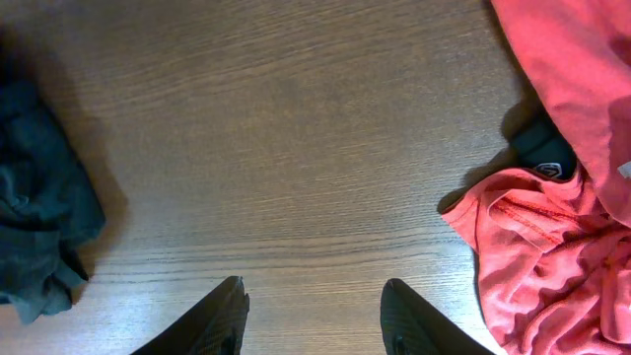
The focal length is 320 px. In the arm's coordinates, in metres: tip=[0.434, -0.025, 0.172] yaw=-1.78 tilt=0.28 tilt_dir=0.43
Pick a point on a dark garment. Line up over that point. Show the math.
Dark garment: pixel (51, 212)
Spot straight below the gripper: (350, 176)
Offset right in the picture: about -0.275 m
Offset up in the picture: about -0.040 m
Picture right, in the arm's axes = (cos(yaw), sin(yaw)) = (cos(-1.78), sin(-1.78)) = (-0.208, -0.978)
Picture up, in the arm's axes = (-sin(yaw), cos(yaw)) = (0.978, -0.208)
Move = offset right * picture right + offset up * picture up = -0.275 * (-0.208, -0.978) + (-0.040) * (0.978, -0.208) = (0.018, 0.277) m
Goal = tip + move = (0.434, -0.025) + (0.018, 0.277) = (0.452, 0.252) m
Distance to move = sqrt(0.018^2 + 0.277^2) = 0.278 m
Already lined up (within 0.02 m)? 0.278 >= 0.02, so no
